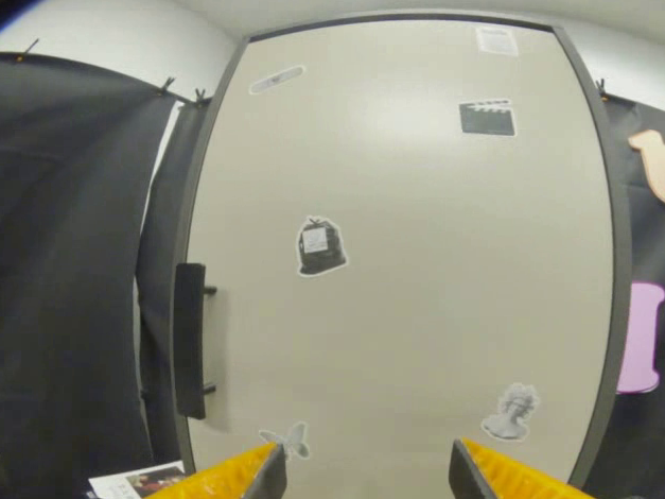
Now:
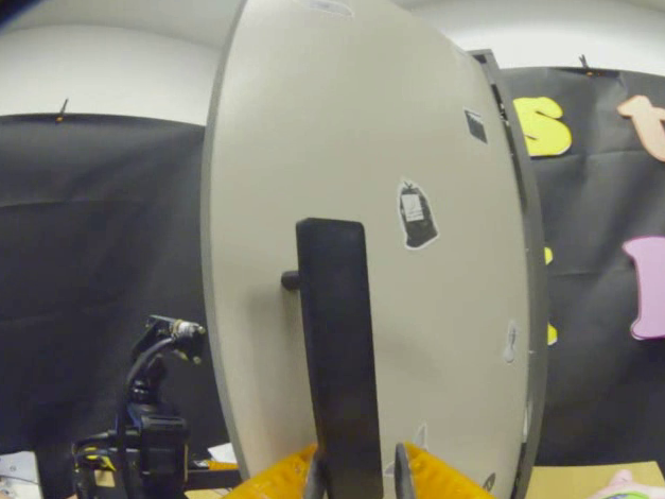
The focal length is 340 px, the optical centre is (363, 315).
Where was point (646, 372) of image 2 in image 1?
[619, 425]
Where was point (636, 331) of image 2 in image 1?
[619, 384]
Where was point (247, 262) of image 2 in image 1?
moved
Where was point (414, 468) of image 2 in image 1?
moved
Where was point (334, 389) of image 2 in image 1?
moved
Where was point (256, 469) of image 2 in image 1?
moved
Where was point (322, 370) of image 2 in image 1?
moved
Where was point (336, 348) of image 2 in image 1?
moved
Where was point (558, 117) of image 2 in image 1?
hidden
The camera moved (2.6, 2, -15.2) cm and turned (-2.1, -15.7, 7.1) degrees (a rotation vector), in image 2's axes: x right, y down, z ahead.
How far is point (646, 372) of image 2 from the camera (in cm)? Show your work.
In image 1: (619, 425)
Lens distortion: too large to triangulate
Estimated depth ≈ 43.7 cm
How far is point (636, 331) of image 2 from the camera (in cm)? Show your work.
In image 1: (619, 384)
Lens distortion: too large to triangulate
Estimated depth ≈ 44.8 cm
